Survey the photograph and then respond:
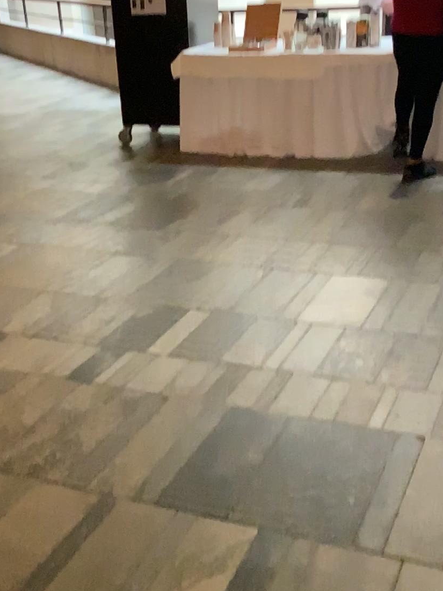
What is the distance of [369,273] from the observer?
4107mm

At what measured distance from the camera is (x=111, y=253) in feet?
15.0

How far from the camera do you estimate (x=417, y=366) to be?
10.4ft

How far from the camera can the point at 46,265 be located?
4.42 m

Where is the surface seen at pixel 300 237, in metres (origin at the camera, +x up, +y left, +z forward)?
(0.31, -0.43, 4.69)

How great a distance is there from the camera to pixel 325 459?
8.59ft

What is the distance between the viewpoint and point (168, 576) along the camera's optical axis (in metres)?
2.16

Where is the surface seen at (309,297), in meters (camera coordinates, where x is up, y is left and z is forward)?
(-0.01, -0.39, 3.86)

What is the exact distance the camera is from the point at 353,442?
2.70m

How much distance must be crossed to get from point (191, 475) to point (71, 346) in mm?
1104

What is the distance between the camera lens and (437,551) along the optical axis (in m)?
2.20

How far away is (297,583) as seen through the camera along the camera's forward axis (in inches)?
83.0

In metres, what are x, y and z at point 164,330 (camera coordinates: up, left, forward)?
(-0.15, 0.24, 3.60)
